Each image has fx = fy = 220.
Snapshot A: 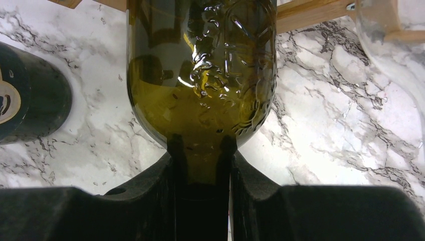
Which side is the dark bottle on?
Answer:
left
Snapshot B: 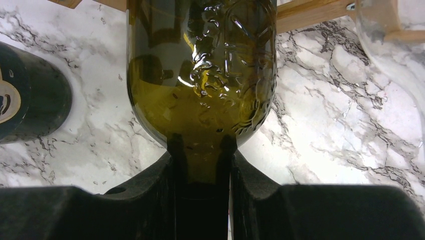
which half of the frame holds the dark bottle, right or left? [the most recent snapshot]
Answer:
left
